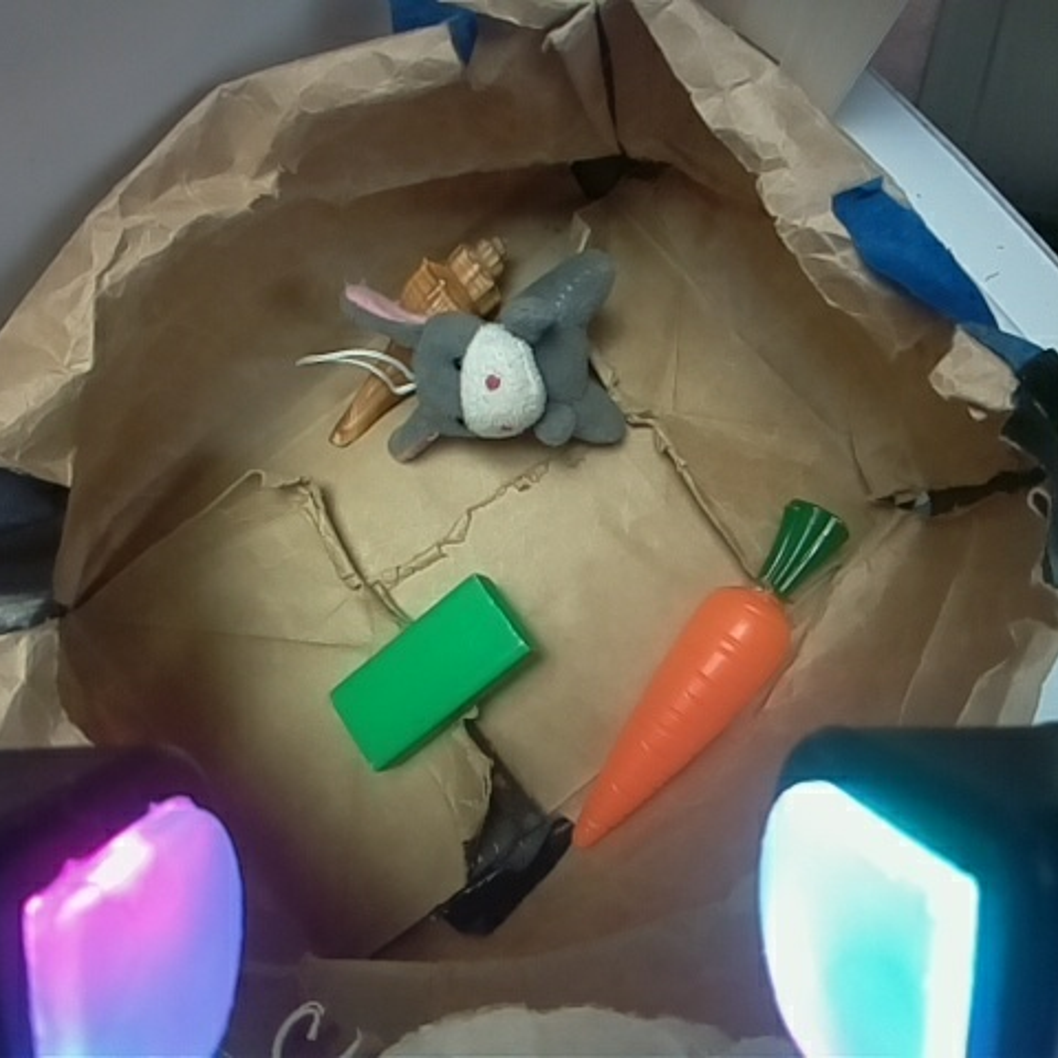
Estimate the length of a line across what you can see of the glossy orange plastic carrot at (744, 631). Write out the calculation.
Actual span ≈ 12.9 cm
Edges: (580, 845), (833, 516)
Span in pixels = sqrt((833 - 580)^2 + (845 - 516)^2) = 415 px
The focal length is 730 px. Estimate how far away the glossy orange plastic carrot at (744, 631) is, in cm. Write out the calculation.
Depth = focal length * actual span / span in pixels = 730 * 12.9 / 415 = 22.7 cm
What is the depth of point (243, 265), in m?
0.220
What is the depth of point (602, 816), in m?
0.227
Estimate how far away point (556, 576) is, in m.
0.245
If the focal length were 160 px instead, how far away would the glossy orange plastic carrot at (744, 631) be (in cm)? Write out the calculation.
Depth = focal length * actual span / span in pixels = 160 * 12.9 / 415 = 5.0 cm
